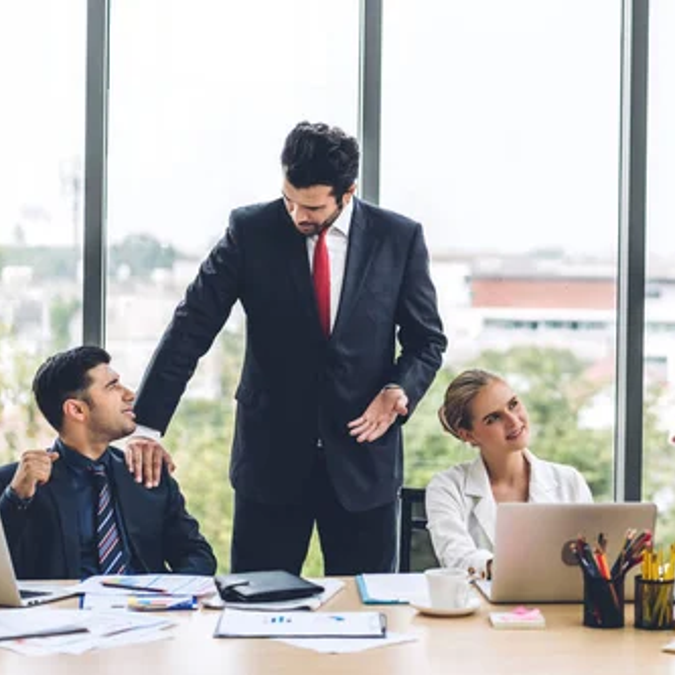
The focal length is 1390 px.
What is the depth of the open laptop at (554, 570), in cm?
264.1
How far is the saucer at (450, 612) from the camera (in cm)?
259.4
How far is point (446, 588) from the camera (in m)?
2.58
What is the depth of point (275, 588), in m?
2.70
